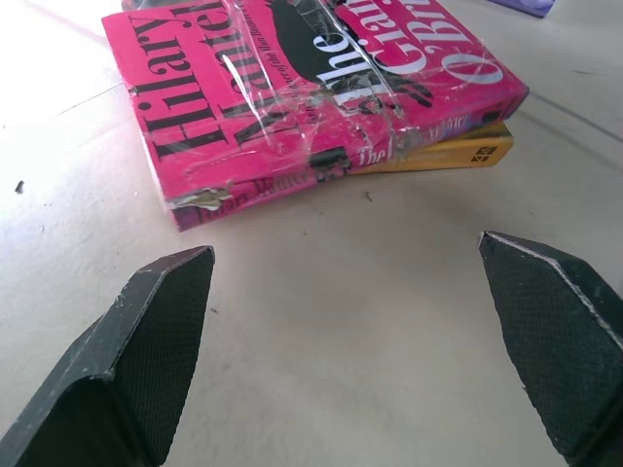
(1) Farther one, the spot at 151,344 or the spot at 412,27?
Solution: spot at 412,27
(2) Farther one, the spot at 504,150 or the spot at 307,233?
Solution: spot at 504,150
(3) Farther one, the spot at 179,129 or the spot at 398,17?
Solution: spot at 398,17
(4) What's the 3D distance the spot at 412,27 to the spot at 41,278 (m)? Just the number.
Solution: 0.232
(5) Tell me how far into the scene the spot at 41,278 sits, measured from the camera. Give it in m. Just the number.
Solution: 0.170
(6) Can you measure the spot at 151,344 to the spot at 179,129 (m)? Just the number.
Solution: 0.128
(7) What's the 3D distance the spot at 398,17 to the spot at 307,233 (m)? Just the number.
Solution: 0.141
